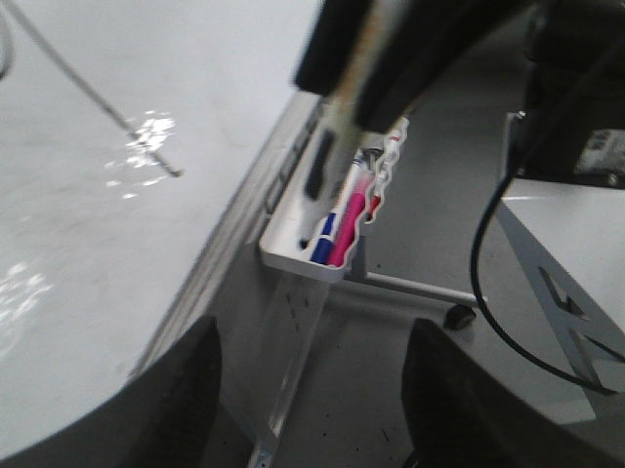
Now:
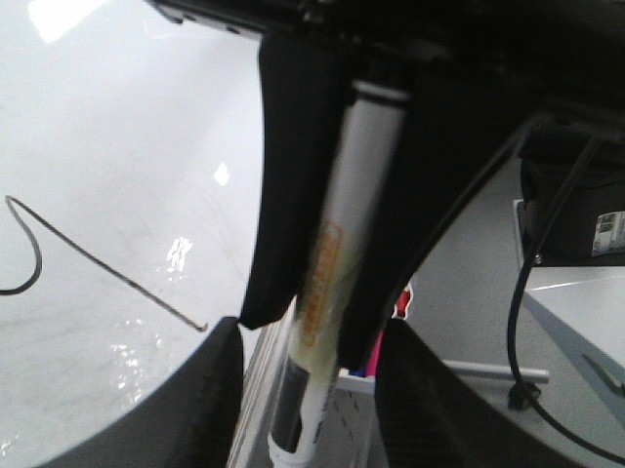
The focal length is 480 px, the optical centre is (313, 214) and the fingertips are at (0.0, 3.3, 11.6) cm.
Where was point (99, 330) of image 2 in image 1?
[63, 149]
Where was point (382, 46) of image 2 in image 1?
out of view
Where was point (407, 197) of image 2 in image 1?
out of view
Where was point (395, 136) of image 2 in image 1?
out of view
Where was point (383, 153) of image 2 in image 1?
out of view
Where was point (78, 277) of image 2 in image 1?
[48, 87]
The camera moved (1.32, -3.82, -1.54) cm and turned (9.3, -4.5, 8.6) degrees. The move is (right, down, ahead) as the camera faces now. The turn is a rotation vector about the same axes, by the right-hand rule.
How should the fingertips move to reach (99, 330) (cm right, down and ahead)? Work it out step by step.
Match in image 1: (63, 149)
Lens distortion: small
Without the rotation = (63, 149) rotated by (-9.3, 4.5, -8.6) degrees = (109, 262)
Disparity in y = 262 - 330 = -68 px
Pixels from centre = 262 - 214 = 48 px
Depth = (focal length · move down - pixels from centre · move ahead) / disparity = (480 · (-3.82) - 48 · (-1.54)) / (-68) = (-1833.6 - (-73.92)) / (-68) = -1759.68 / (-68) = 25.9 cm
Right of the camera ≈ -11.4 cm
Down from the camera ≈ 6.2 cm
Offset = (right, down, depth) - fingertips = (-11.4, 6.2, 25.9) - (0.0, 3.3, 11.6) = (-11.4, 2.9, 14.3) cm
Would closing now pinch that exact spot? no
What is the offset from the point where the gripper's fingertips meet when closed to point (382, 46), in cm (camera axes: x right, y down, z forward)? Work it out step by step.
Match in image 1: out of view, so can't triangulate
Estimated depth ≈ 9.7 cm
Right of the camera = (x - centre x) · depth / focal length = (382 - 313) · 9.7 / 480 = 1.4 cm
Down from the camera = (y - centre y) · depth / focal length = (46 - 214) · 9.7 / 480 = -3.4 cm
Offset = (right, down, depth) - fingertips = (1.4, -3.4, 9.7) - (0.0, 3.3, 11.6) = (1.4, -6.7, -1.9) cm
Would closing now pinch that exact spot? no
